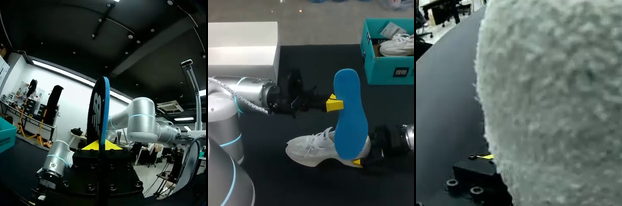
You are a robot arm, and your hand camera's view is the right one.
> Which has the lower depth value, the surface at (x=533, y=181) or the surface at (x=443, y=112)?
the surface at (x=533, y=181)
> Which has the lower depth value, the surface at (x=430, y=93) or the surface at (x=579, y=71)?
the surface at (x=579, y=71)
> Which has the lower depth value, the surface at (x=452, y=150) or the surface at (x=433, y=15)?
the surface at (x=452, y=150)
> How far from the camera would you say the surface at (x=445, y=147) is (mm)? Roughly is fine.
191 mm
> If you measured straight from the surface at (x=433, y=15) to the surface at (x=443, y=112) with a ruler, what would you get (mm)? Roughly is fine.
4888 mm
